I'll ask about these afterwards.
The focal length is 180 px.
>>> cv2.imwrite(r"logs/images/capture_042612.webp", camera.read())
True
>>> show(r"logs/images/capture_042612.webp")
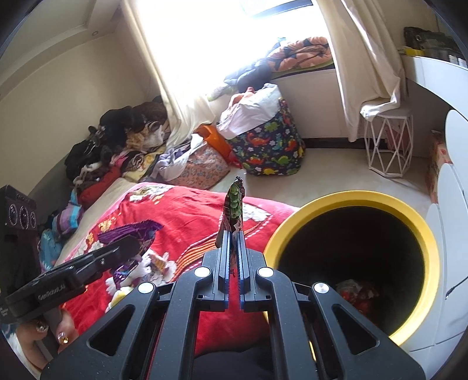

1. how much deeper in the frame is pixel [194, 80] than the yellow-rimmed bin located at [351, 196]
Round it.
49in
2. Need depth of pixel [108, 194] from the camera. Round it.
46in
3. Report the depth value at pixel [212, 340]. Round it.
7in
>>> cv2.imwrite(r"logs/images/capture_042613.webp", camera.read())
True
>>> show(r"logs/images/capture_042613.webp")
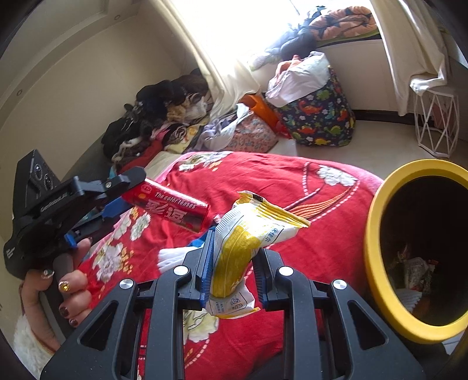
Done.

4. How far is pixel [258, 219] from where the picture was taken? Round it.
4in
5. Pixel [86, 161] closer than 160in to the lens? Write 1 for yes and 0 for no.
1
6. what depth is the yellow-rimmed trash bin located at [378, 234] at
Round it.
6in
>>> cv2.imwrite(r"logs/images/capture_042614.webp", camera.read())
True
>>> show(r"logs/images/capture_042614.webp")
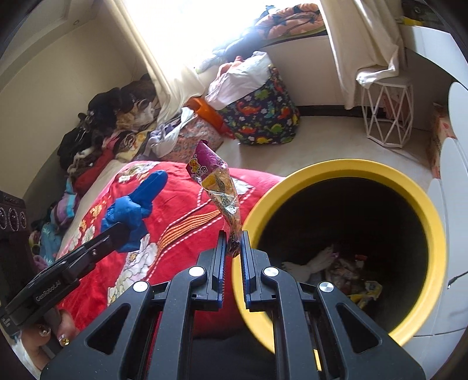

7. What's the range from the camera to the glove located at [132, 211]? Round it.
5in
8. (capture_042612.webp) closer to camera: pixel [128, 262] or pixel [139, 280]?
Pixel [128, 262]
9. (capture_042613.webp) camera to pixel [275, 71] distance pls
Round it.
53in
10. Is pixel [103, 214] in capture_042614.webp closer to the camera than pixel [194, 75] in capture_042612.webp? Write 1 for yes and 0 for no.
1
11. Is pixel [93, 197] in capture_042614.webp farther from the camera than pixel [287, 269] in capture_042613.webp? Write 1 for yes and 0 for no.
1
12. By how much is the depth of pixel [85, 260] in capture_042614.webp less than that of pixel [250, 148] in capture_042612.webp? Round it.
44in
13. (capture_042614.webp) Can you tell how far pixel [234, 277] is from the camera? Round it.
7in
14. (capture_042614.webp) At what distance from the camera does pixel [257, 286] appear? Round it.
3in
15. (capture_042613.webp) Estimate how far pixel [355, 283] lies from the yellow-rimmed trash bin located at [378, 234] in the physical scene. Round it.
3in
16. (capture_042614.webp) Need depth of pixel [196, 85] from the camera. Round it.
58in
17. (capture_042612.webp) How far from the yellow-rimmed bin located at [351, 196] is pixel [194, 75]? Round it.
71in
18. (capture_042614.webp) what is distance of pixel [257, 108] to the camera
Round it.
40in
